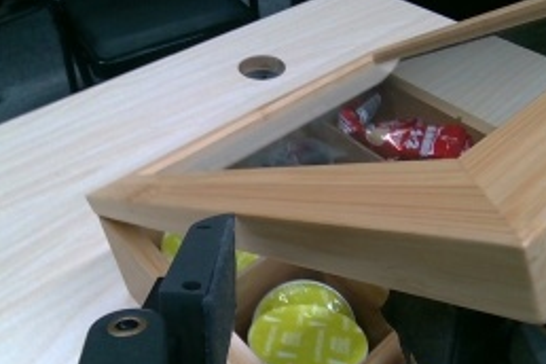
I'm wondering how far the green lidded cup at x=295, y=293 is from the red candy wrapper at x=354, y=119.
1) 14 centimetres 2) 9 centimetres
1
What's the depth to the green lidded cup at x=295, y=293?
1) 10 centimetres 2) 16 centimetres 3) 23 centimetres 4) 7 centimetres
3
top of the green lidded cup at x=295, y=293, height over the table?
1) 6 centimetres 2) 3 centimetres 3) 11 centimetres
1
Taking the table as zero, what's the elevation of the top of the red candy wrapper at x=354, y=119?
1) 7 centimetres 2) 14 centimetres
1
